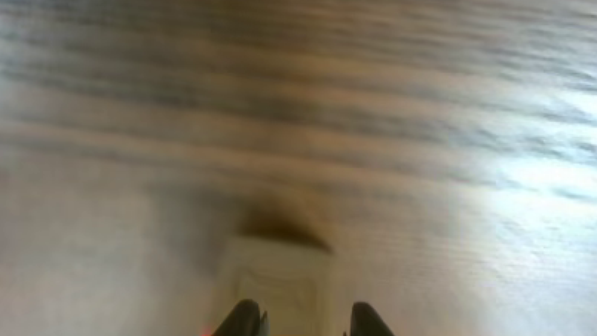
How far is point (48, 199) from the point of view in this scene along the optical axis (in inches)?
5.79

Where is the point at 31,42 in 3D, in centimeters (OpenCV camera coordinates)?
(-6.1, -2.9, 11.0)

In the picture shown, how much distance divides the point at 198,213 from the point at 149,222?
0.018 metres

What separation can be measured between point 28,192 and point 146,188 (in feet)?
0.130

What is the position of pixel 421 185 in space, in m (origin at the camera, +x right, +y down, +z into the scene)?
(0.031, 0.004, 0.122)

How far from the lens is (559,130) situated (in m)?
0.105

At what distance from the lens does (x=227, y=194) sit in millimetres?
134

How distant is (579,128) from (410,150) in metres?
0.037

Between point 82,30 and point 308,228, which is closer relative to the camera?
point 82,30

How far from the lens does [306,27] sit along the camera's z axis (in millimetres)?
98

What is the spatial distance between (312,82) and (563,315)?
0.365ft

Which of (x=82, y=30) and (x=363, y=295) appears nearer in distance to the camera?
(x=82, y=30)

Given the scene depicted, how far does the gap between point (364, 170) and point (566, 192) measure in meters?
0.049

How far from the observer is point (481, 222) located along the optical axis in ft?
0.419

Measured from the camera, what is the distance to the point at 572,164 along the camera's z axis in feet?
0.365

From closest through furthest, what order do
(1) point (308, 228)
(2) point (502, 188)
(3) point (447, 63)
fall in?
(3) point (447, 63), (2) point (502, 188), (1) point (308, 228)

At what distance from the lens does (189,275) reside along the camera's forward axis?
6.45 inches

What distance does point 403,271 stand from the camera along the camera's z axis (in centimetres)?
14.6

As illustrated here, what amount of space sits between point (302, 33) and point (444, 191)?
5.5 cm

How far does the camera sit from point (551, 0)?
87 mm

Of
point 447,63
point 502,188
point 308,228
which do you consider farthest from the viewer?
point 308,228

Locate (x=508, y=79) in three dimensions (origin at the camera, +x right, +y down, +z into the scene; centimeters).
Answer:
(4.4, -1.8, 9.9)
